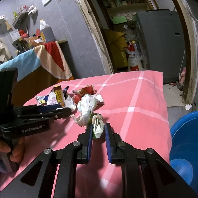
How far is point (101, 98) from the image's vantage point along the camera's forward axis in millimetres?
202

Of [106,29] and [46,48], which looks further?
[106,29]

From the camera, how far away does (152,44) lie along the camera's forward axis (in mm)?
697

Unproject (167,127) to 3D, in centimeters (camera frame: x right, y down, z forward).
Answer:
(9.2, 3.7, 9.5)

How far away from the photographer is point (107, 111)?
0.523 ft

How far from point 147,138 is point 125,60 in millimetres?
1558

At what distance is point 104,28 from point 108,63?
1.28 m

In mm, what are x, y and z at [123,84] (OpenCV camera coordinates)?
(57, -34, 212)

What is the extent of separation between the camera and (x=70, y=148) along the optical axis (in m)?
0.07

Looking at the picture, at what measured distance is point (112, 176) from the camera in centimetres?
6.9

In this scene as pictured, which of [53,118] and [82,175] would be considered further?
[53,118]

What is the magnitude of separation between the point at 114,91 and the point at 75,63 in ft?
2.02

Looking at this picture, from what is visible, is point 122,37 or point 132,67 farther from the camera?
point 132,67

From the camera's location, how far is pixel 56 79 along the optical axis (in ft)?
1.72

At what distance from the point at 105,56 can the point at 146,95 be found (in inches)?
22.23

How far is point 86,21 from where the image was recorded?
0.47 metres

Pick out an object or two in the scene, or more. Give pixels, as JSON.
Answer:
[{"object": "round blue plastic basin", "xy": [197, 137]}]

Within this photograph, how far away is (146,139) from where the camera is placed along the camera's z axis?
0.09 m
